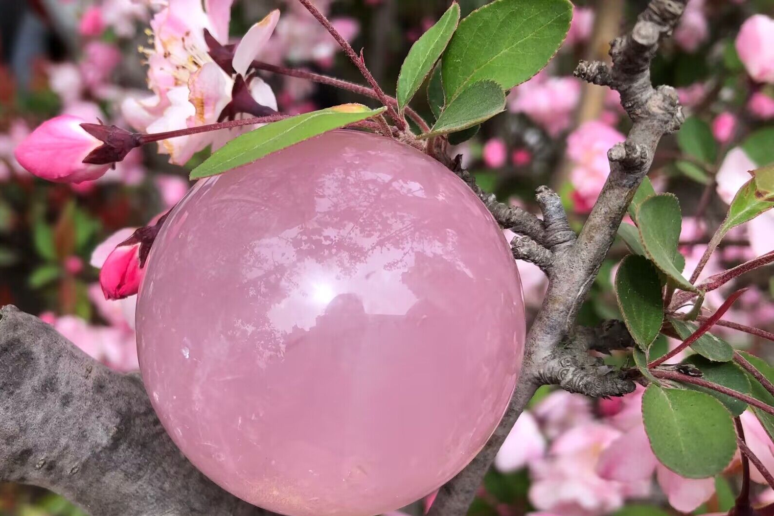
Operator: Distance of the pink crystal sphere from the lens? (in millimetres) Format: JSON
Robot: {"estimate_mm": 133}
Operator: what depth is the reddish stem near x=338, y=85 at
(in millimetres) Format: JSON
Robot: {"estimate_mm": 159}
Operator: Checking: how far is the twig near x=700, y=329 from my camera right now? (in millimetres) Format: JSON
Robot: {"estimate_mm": 151}
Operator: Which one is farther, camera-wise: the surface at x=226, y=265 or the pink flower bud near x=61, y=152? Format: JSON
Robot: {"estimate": "pink flower bud near x=61, y=152"}
